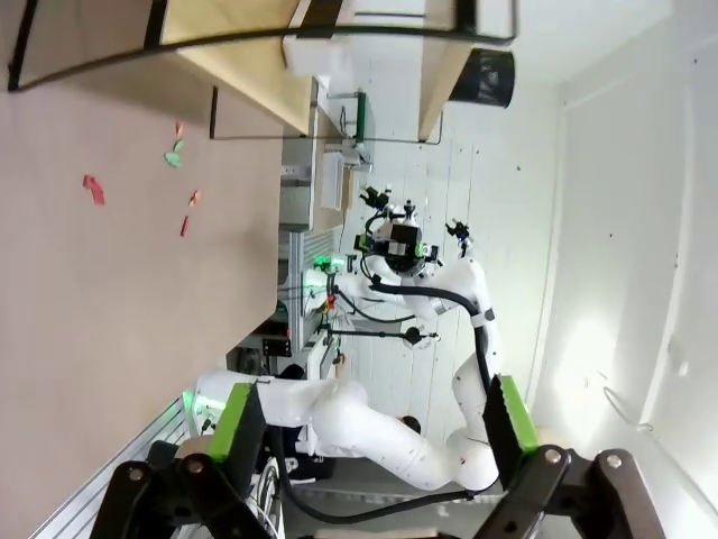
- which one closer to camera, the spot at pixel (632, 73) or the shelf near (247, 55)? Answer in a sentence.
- The shelf near (247, 55) is closer.
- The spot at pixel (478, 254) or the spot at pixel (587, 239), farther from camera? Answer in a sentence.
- The spot at pixel (478, 254) is more distant.
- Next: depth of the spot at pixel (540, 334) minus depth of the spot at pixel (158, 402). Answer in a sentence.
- The gap is 3.27 m.
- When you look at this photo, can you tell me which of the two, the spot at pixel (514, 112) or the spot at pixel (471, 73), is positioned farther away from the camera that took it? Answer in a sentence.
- The spot at pixel (514, 112) sits farther back.
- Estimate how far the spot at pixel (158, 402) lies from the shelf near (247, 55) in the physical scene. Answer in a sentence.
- It's about 0.45 m.
